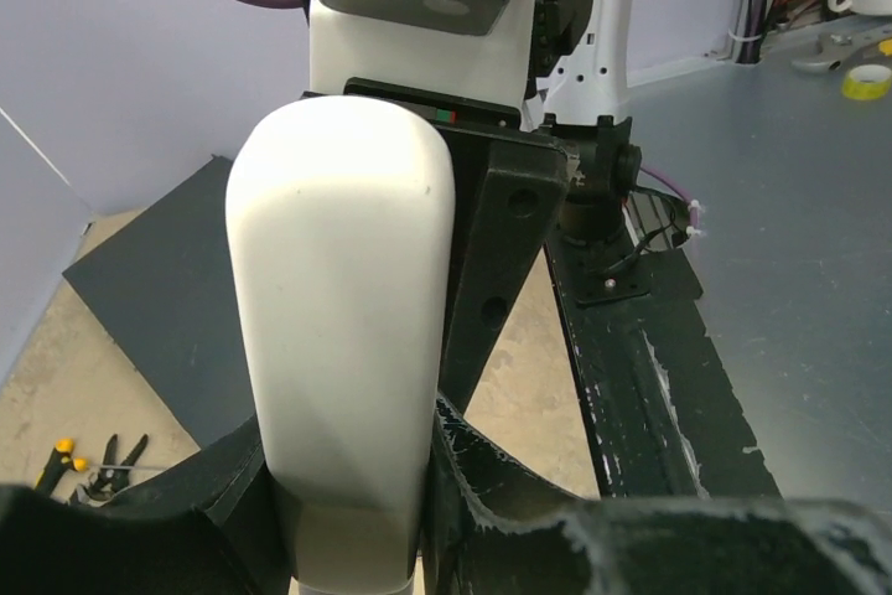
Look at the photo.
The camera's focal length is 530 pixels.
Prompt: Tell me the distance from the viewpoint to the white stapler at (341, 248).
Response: Estimated at 2.7 inches.

